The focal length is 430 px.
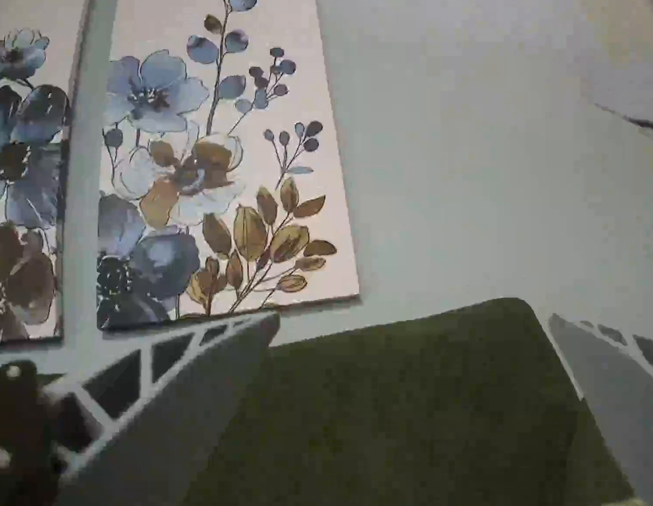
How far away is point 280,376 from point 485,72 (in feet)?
4.027

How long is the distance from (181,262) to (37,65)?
0.716 meters

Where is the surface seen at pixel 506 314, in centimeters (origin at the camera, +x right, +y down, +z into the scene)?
(34.5, 12.8, 79.1)

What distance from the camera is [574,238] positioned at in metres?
1.234

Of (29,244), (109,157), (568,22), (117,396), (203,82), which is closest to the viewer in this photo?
(117,396)

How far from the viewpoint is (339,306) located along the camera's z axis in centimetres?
109.8

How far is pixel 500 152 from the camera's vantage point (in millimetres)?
1280

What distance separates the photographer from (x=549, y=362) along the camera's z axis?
0.732 m

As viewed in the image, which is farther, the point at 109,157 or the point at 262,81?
the point at 262,81

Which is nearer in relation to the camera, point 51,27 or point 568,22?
point 51,27

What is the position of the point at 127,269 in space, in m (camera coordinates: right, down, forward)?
(-0.466, 0.042, 1.036)

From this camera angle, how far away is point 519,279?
1.176m

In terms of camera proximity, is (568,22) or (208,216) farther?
(568,22)

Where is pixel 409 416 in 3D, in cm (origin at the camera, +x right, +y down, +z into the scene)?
(12.3, 25.3, 65.2)

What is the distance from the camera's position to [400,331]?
29.89 inches

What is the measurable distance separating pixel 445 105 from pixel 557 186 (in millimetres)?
464

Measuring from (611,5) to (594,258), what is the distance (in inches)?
42.34

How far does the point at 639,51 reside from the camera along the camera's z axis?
1.294m

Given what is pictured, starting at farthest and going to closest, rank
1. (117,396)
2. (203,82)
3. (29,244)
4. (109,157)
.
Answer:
(203,82) > (109,157) > (29,244) > (117,396)

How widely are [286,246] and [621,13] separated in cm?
157.0

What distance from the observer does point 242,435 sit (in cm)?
62.9

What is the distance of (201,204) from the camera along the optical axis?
109.3 centimetres

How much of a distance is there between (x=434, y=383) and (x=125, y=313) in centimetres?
71.3
